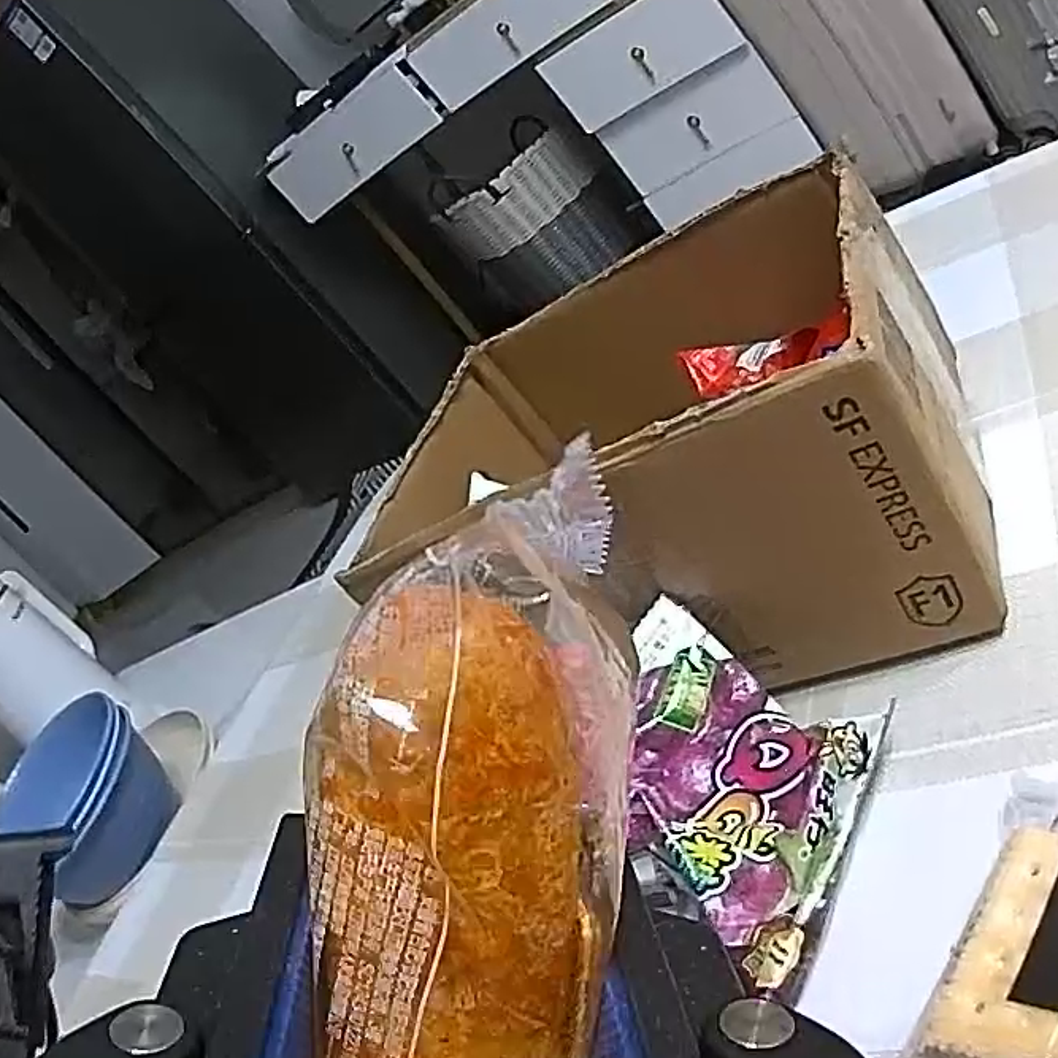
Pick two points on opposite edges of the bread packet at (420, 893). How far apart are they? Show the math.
Actual size ≈ 3.0 cm
Edges: (311, 890), (615, 899)
Size in pixels = sqrt((615 - 311)^2 + (899 - 890)^2) = 304 px
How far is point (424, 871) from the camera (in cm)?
8.9
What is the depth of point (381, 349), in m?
2.51
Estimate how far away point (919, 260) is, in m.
0.46
